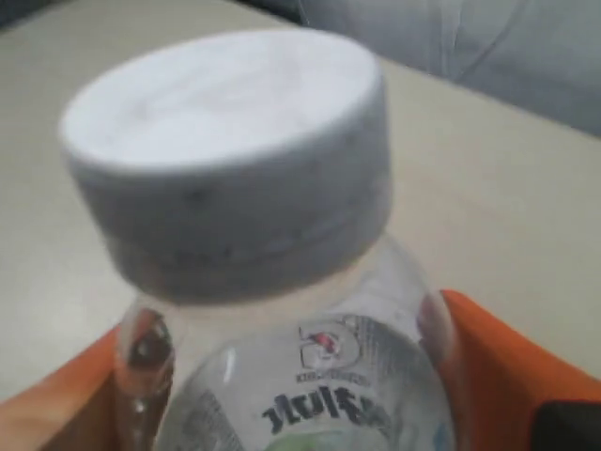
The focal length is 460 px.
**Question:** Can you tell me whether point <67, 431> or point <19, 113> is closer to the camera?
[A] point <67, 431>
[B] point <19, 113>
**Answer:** [A]

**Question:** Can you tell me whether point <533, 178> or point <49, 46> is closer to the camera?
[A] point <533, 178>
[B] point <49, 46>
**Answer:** [A]

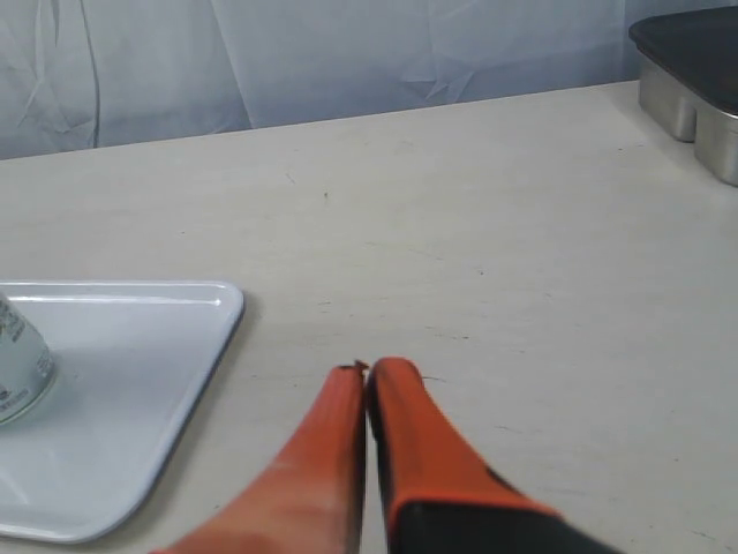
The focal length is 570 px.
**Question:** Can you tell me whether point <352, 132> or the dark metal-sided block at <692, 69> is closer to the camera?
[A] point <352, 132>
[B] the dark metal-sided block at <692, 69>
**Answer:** [B]

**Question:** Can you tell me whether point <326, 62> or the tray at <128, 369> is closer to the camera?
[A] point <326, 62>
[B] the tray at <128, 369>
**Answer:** [B]

